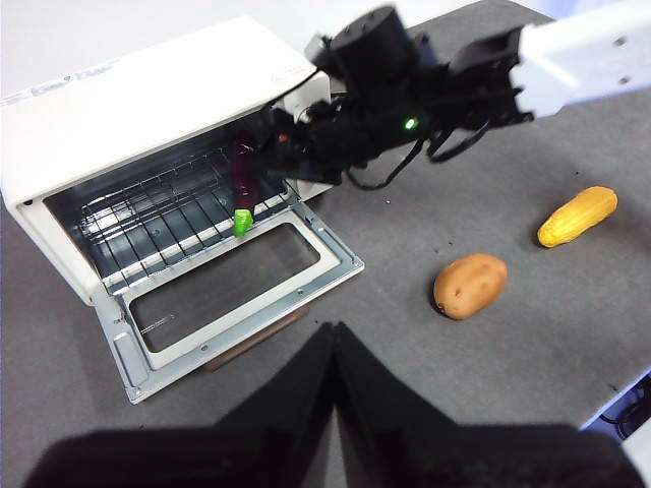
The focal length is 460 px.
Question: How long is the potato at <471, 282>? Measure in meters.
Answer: 0.091 meters

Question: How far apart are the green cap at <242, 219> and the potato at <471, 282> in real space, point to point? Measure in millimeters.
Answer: 271 millimeters

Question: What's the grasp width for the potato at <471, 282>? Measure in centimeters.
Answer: 6.0 centimeters

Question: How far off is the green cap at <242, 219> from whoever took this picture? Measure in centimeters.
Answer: 53.7 centimeters

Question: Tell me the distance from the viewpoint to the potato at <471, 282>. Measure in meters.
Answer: 0.519 meters

